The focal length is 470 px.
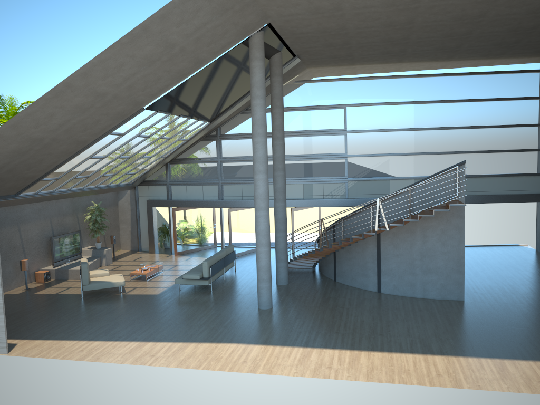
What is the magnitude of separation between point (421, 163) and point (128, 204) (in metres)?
12.3

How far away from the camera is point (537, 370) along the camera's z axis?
8148 mm

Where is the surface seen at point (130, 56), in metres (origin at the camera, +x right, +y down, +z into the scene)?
(-2.73, -2.87, 9.16)

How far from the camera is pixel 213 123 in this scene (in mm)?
17009

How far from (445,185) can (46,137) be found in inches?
385

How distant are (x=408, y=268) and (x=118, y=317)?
25.1ft

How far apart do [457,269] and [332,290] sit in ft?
11.3

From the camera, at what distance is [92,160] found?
13.9 meters

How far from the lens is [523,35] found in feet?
43.9

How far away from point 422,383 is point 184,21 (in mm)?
7844

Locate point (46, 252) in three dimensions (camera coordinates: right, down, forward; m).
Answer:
(-7.75, 1.75, 16.22)

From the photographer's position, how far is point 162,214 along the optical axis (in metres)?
35.0

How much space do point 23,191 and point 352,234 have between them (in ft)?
30.9

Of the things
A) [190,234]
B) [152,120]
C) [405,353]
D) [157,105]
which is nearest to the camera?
[405,353]

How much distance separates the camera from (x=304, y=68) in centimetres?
1699

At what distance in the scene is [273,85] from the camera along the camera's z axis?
13716 mm

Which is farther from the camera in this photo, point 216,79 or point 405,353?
point 216,79

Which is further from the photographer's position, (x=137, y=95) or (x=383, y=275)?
(x=383, y=275)

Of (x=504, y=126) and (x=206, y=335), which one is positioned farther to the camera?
(x=504, y=126)

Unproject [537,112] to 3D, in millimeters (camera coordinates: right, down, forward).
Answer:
(9699, -3258, 16948)

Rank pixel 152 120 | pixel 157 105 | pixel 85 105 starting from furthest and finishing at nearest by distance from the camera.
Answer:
pixel 152 120 → pixel 157 105 → pixel 85 105

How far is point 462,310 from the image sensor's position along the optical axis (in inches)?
450

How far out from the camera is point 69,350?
382 inches
